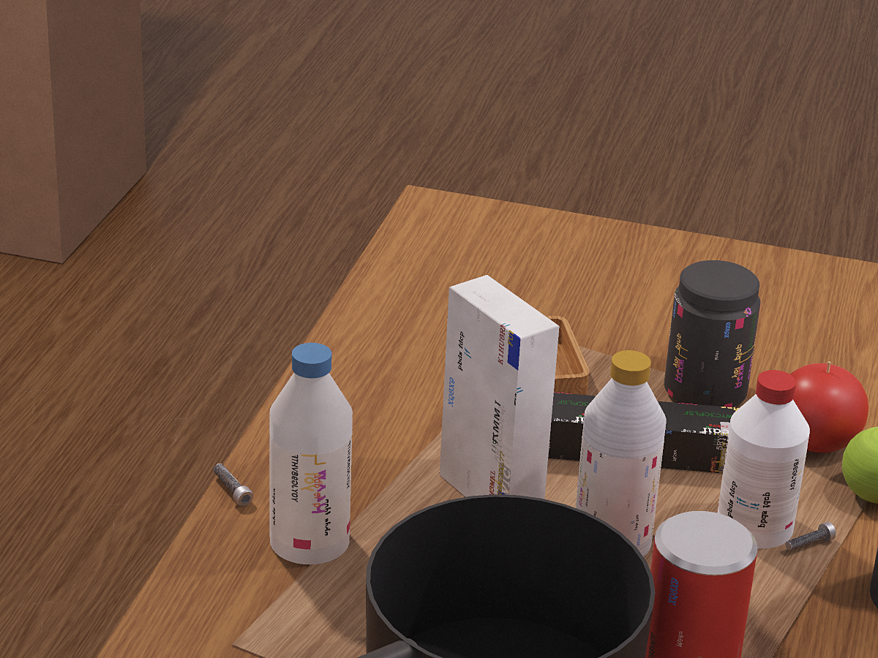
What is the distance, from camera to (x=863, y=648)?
1.533 meters

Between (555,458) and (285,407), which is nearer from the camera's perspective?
(285,407)

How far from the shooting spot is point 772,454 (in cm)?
158.4

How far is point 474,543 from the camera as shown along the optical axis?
1.499 meters

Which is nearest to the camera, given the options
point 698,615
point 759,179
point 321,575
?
point 698,615

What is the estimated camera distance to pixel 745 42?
4528mm

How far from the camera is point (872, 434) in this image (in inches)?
65.89

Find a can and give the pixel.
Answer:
(701,586)

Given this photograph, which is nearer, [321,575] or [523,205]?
[321,575]

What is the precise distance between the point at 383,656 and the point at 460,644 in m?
0.198

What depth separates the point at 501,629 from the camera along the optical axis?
1525mm

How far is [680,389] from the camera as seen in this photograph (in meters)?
1.795

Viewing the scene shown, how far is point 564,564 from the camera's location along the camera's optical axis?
149.8cm

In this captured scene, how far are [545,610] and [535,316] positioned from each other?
0.227 metres

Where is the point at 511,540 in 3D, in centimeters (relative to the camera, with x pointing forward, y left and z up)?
(150.1, -5.4, -15.7)

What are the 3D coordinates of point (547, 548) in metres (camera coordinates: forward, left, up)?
(1.497, -0.080, -0.163)

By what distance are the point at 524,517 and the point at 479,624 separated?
0.099m

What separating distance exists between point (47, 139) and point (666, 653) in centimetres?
218.8
